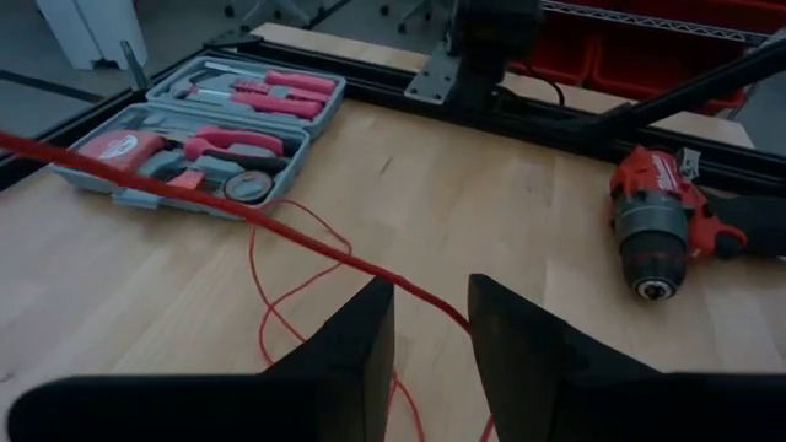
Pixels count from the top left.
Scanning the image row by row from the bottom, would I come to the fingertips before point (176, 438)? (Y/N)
N
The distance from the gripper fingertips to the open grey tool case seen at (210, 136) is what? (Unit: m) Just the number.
0.361
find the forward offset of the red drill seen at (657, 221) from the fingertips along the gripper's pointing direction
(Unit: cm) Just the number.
20.0
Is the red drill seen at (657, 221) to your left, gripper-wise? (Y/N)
N
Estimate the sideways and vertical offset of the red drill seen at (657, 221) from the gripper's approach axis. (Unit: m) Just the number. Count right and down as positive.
(0.198, 0.050)
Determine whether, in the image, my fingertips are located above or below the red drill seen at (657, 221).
below
